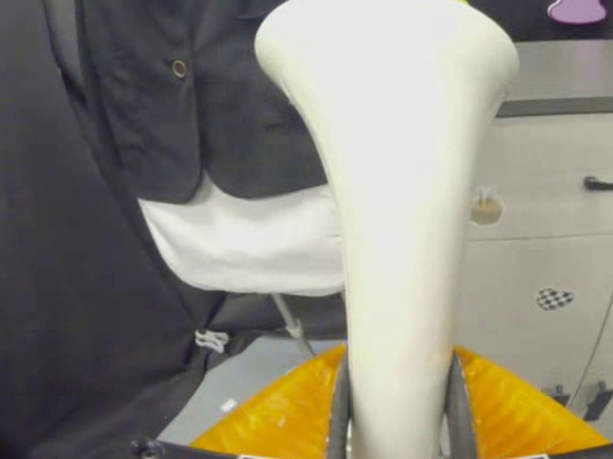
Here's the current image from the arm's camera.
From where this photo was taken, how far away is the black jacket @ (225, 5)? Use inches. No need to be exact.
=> I'd say 17 inches.
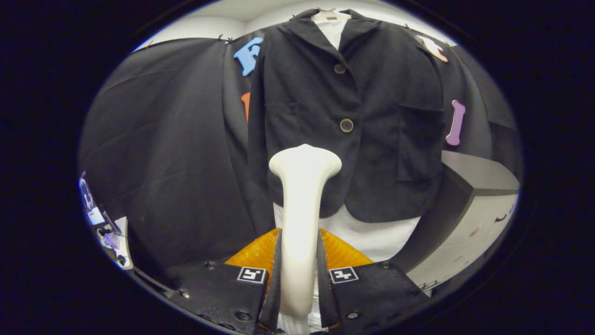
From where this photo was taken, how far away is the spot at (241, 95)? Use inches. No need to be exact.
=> I'd say 30 inches.
